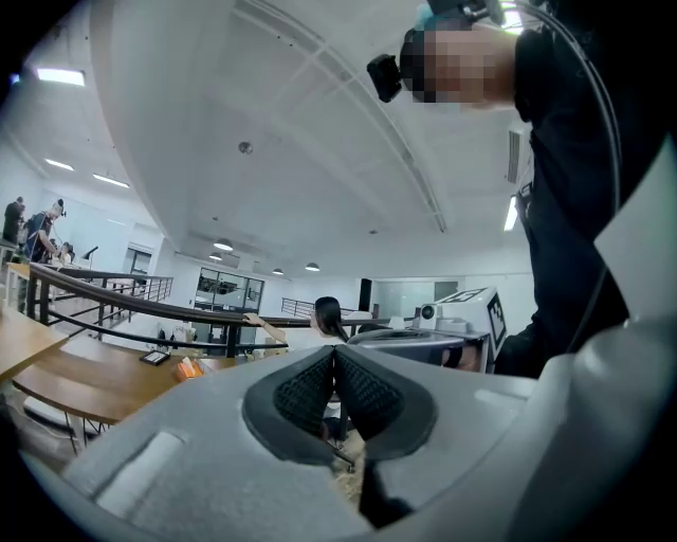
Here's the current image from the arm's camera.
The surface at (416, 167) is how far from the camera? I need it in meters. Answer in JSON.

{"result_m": 2.327}

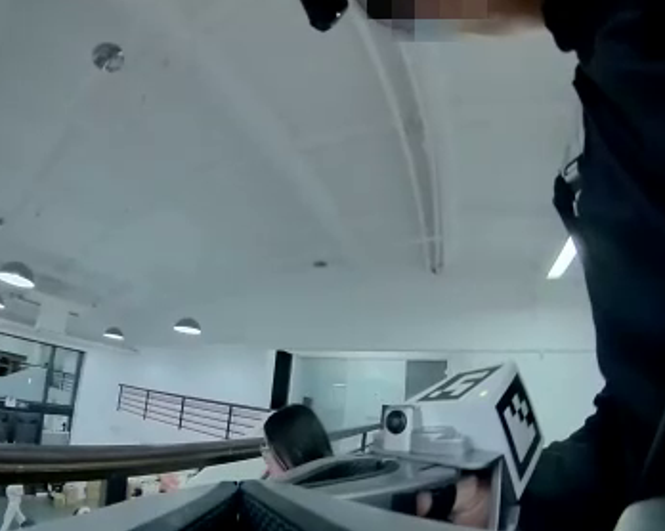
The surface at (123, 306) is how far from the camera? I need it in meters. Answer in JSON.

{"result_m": 6.271}

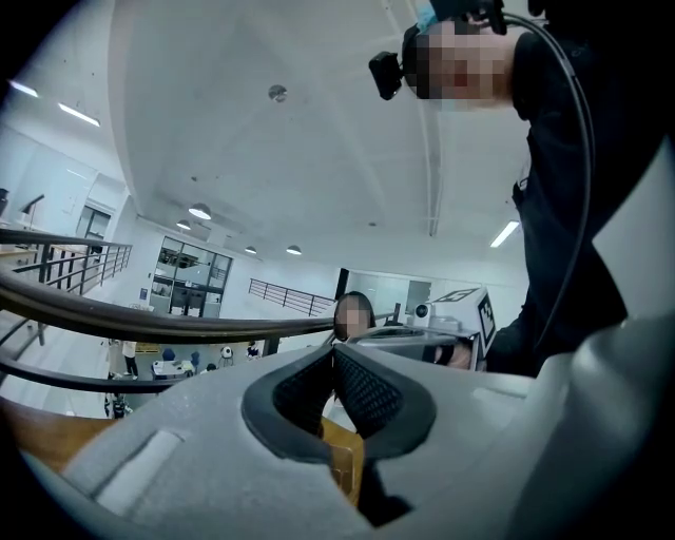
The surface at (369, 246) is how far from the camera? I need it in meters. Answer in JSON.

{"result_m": 5.538}

